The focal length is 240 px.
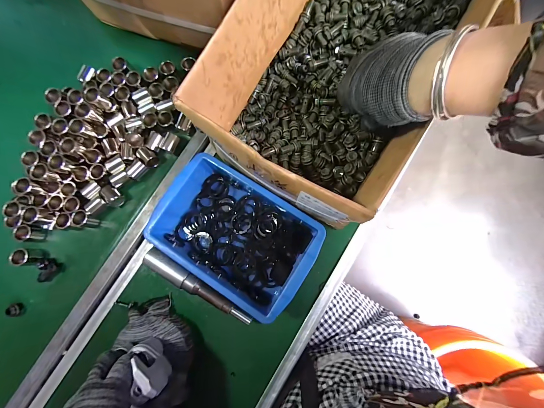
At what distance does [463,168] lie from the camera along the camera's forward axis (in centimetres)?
105.3

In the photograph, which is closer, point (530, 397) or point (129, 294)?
point (530, 397)

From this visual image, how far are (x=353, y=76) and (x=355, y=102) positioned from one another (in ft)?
0.077

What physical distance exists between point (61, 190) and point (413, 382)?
581 mm

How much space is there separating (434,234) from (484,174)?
0.327 metres

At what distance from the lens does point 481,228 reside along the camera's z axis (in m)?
1.053

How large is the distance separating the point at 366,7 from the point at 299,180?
31.1 cm

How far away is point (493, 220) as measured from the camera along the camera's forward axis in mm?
1041

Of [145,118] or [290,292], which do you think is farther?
[145,118]

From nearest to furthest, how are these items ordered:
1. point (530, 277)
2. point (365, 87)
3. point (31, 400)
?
point (365, 87), point (31, 400), point (530, 277)

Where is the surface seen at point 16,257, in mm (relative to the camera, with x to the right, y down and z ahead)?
(-373, 78, 347)

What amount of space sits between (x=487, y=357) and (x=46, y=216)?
44.13 inches

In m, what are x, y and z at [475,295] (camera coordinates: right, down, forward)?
(0.902, 0.405, 1.054)

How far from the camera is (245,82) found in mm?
311

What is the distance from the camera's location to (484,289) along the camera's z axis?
1.039 meters

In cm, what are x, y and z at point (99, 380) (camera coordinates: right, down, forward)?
(-17.0, 17.4, 23.4)

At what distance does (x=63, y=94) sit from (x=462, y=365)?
1222mm

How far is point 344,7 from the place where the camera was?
0.336 meters

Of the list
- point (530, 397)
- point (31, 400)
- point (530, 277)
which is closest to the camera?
point (530, 397)

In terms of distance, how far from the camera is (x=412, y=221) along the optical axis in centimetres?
111.2

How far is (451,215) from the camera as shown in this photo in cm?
108.8

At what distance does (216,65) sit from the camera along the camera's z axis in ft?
0.823

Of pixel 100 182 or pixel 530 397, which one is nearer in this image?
pixel 530 397
